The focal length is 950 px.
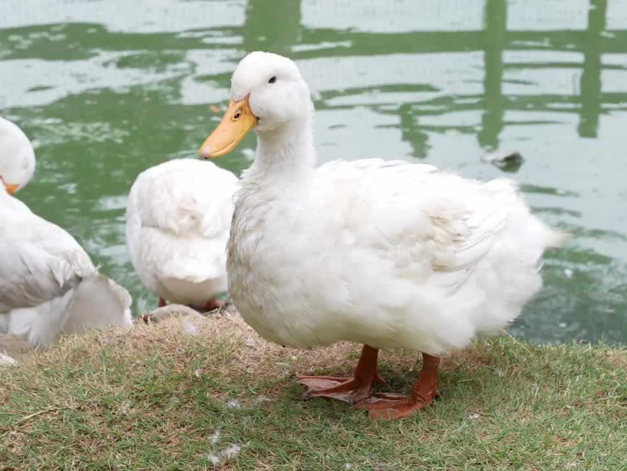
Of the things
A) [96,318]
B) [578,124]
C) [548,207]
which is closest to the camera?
[96,318]

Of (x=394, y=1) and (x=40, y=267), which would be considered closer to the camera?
(x=40, y=267)

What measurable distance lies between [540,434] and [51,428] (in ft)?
6.47

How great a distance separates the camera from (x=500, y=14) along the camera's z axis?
10913 mm

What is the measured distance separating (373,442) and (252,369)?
837mm

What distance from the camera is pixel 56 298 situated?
5.62m

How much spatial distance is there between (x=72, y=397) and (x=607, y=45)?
305 inches

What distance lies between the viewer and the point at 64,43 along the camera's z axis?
34.5ft

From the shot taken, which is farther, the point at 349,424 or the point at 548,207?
the point at 548,207

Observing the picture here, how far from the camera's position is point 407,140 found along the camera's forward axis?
8309 millimetres

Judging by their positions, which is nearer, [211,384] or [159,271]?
[211,384]

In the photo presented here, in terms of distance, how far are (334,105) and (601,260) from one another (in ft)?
11.0

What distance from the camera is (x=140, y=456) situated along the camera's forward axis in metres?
3.74

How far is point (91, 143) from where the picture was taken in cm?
853

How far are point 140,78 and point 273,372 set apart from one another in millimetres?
5964

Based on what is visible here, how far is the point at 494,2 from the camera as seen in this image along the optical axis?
1130 centimetres

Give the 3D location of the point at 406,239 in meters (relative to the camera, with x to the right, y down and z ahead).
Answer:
(0.36, 0.01, 3.71)

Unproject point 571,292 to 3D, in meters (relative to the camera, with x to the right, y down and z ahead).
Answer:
(1.72, 0.38, 6.28)

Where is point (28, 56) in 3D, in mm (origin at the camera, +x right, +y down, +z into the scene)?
(-3026, -1898, 10225)

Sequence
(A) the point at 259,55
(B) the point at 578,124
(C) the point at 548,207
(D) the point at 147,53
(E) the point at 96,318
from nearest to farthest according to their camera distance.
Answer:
(A) the point at 259,55, (E) the point at 96,318, (C) the point at 548,207, (B) the point at 578,124, (D) the point at 147,53

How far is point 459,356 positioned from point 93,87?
620cm

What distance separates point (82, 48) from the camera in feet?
34.3

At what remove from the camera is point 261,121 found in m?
3.67
